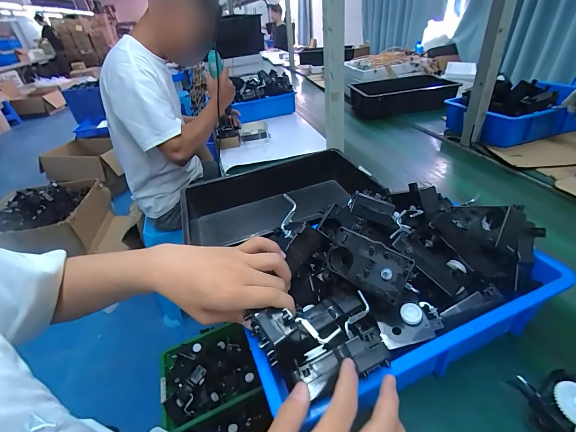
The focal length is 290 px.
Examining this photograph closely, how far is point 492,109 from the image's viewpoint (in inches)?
36.83

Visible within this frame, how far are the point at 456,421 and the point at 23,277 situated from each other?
19.96 inches

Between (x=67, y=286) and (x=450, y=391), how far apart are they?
0.499 metres

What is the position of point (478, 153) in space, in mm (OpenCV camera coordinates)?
(592, -195, 920)

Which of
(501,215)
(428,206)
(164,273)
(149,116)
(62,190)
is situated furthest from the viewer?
(62,190)

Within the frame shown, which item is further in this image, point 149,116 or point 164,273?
point 149,116

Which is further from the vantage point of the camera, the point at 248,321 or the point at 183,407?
the point at 183,407

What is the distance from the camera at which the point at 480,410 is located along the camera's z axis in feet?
1.166

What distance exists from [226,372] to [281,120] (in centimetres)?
108.1

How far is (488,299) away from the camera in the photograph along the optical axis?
0.375 metres

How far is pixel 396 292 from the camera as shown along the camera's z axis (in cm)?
34.7

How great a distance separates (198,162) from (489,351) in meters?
1.142

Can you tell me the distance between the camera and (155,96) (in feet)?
2.874

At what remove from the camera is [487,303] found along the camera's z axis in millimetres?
375

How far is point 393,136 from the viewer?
1.099m

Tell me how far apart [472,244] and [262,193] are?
52.2cm

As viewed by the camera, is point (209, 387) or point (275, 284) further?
point (209, 387)

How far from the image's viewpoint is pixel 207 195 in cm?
74.3

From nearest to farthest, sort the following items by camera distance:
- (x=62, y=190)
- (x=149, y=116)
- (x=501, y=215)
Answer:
(x=501, y=215) < (x=149, y=116) < (x=62, y=190)

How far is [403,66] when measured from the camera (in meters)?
1.547

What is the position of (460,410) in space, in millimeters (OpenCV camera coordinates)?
(209, 235, 357)

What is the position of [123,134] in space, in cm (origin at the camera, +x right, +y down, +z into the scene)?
(-52.7, -26.2, 94.2)

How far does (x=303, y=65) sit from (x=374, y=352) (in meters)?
2.686
